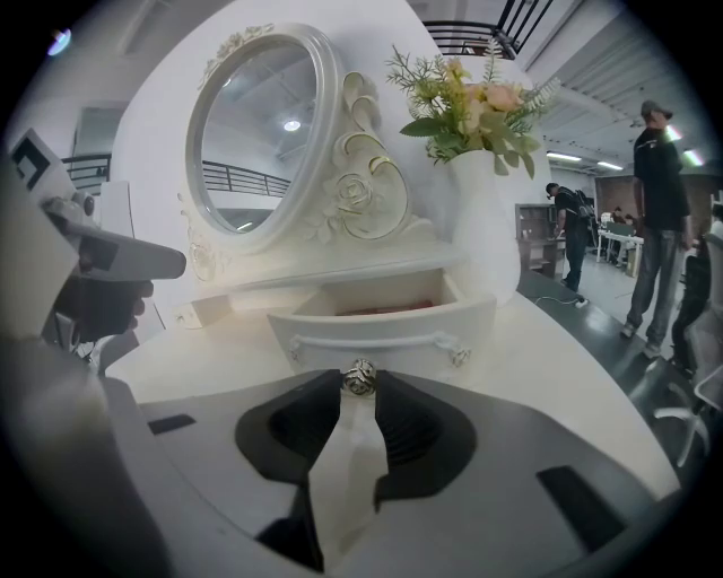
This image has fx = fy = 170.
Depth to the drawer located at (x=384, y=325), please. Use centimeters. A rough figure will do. roughly 11 centimetres
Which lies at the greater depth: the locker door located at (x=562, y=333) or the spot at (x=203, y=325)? I can't answer that: there isn't a locker door in the photo.
